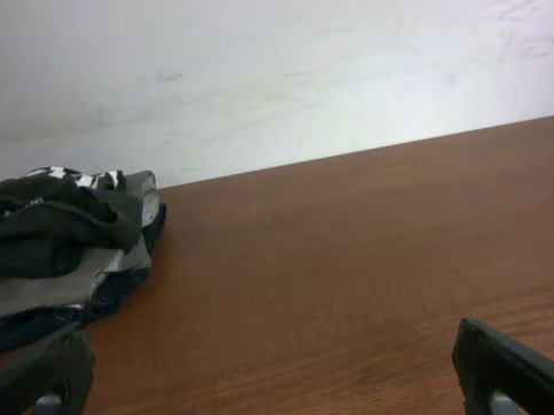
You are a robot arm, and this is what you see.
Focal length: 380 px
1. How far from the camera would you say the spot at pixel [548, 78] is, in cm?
Approx. 65.3 centimeters.
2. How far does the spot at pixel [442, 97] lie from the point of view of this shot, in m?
Approx. 0.635 meters.
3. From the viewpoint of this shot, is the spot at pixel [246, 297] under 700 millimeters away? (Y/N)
Y.
